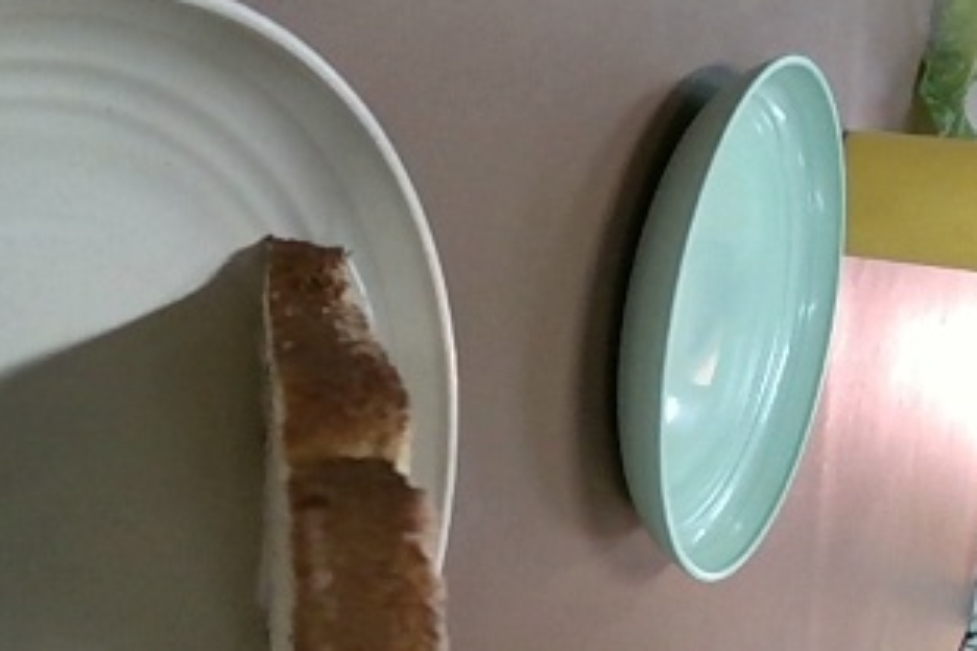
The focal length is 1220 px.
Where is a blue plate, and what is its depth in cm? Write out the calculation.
Position in the image: (731, 308)
Endpoints: (686, 570), (771, 64)
Size in the image = √((771 − 686)² + (570 − 64)²) = 513 px
Physical size ≈ 19.6 cm
Distance from the camera = focal length × physical size / size in the image = 1220 × 19.6 / 513 = 46.6 cm
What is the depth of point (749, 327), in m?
0.53
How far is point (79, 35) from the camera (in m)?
0.19
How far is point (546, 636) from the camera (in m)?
0.41
